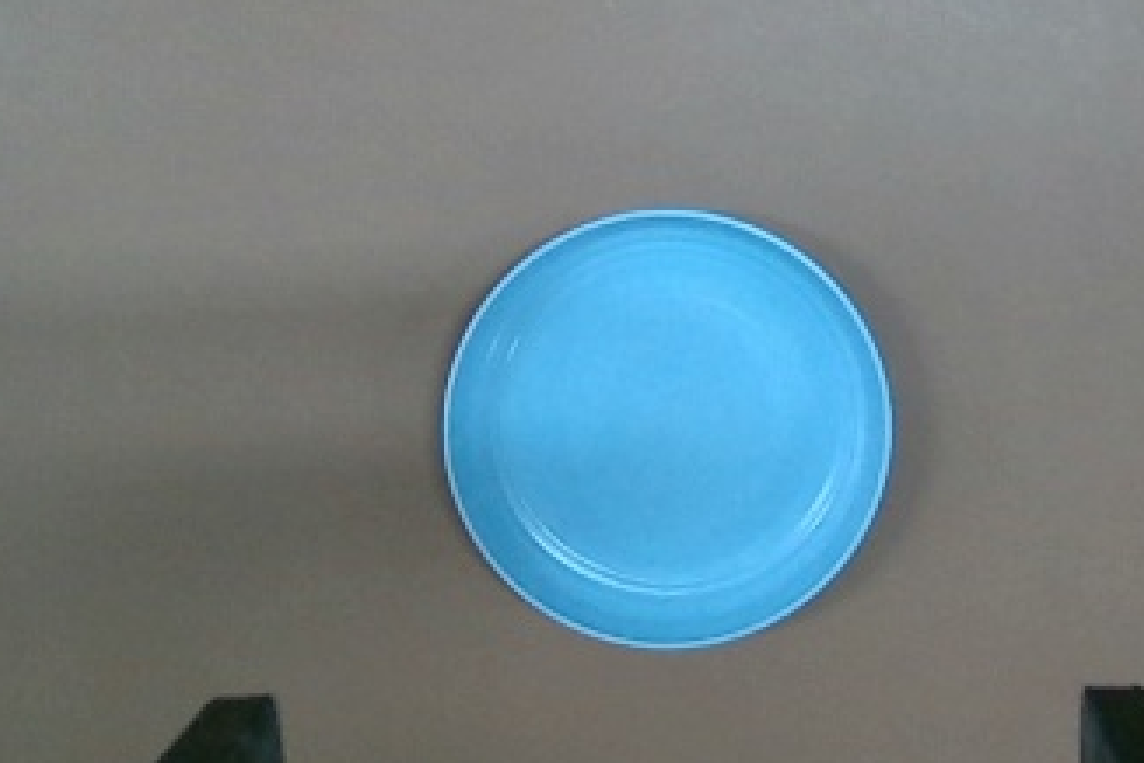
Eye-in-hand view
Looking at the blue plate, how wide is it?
19.9 cm
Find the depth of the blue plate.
61.5 cm
